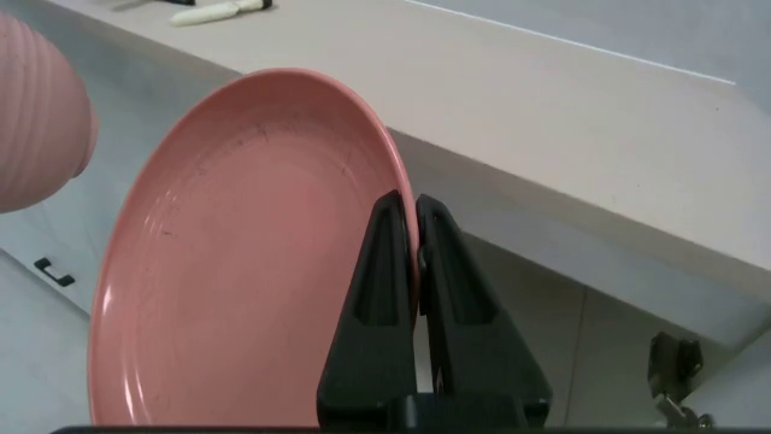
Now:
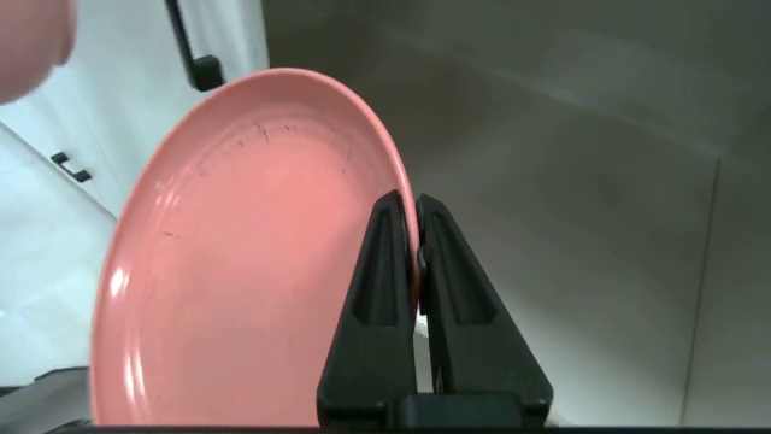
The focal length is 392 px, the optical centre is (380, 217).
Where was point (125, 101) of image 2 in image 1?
hidden
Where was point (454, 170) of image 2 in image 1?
hidden
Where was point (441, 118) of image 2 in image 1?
hidden
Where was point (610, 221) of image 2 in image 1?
[515, 308]
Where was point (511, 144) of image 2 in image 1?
hidden
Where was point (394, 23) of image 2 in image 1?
hidden
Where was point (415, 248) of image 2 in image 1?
on the gripper
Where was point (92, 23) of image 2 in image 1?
hidden
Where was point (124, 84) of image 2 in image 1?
hidden
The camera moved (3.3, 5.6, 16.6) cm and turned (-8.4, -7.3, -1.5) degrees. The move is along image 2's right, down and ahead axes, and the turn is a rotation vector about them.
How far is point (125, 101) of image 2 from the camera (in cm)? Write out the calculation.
Match in image 1: hidden, so can't triangulate
Depth by eye ≈ 41.6 cm
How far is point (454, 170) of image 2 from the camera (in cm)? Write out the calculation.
Match in image 1: hidden, so can't triangulate
Depth by eye ≈ 46.2 cm
